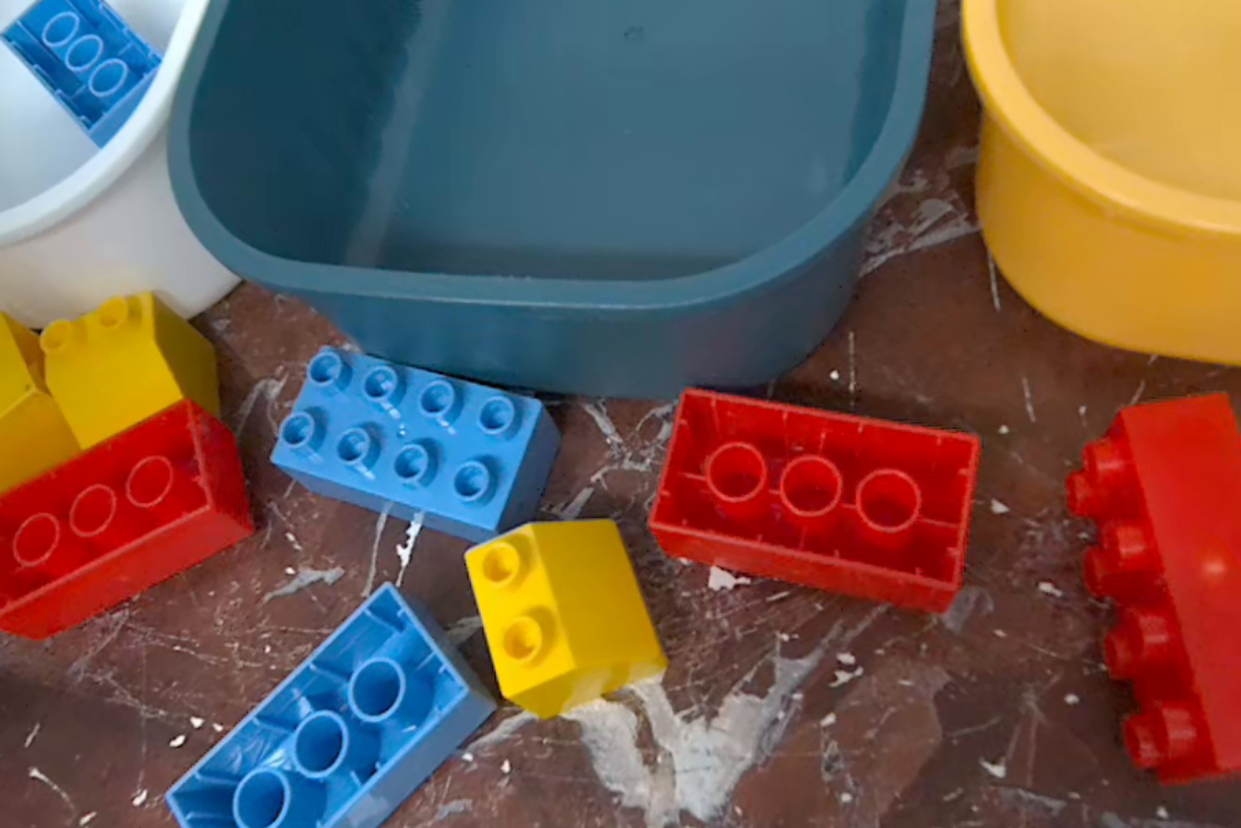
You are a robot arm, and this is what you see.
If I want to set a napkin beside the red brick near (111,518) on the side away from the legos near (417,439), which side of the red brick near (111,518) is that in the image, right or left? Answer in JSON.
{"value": "left"}
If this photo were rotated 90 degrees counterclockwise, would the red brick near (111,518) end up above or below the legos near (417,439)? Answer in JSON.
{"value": "below"}
